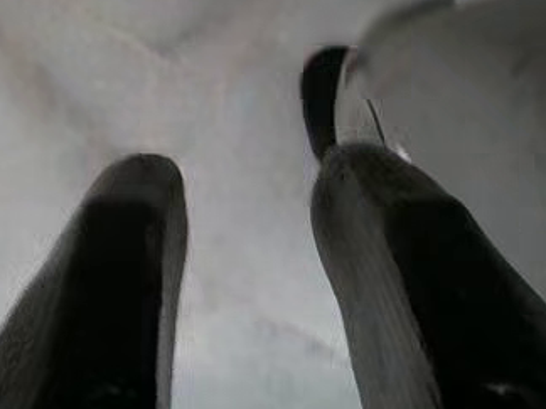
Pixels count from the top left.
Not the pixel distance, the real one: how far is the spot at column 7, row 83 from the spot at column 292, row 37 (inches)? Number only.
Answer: 10.9
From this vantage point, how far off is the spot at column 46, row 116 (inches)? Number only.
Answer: 25.3
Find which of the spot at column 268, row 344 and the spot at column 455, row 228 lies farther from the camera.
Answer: spot at column 268, row 344
